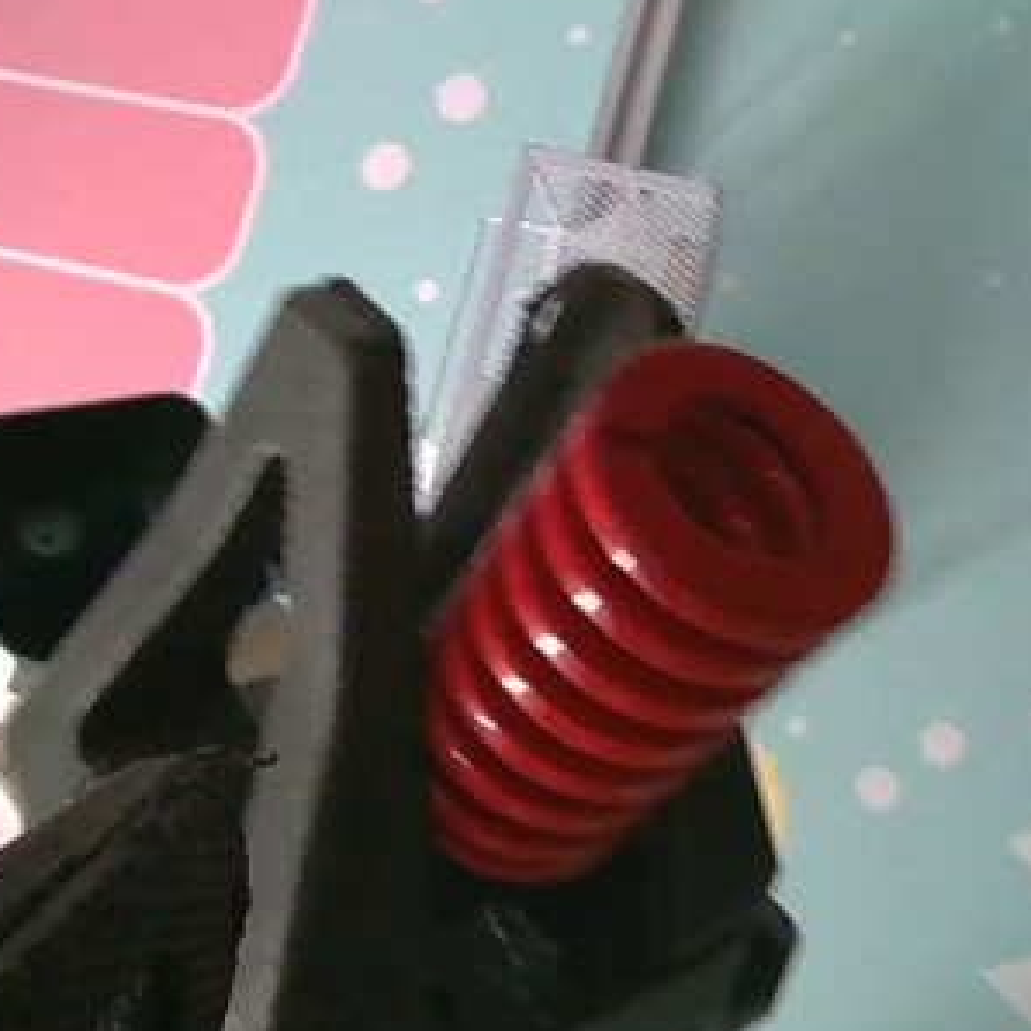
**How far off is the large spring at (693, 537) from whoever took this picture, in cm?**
That's 11.0 cm.

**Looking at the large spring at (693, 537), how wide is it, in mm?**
It's about 27 mm across.

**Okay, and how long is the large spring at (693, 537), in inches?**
Approximately 2.1 in.

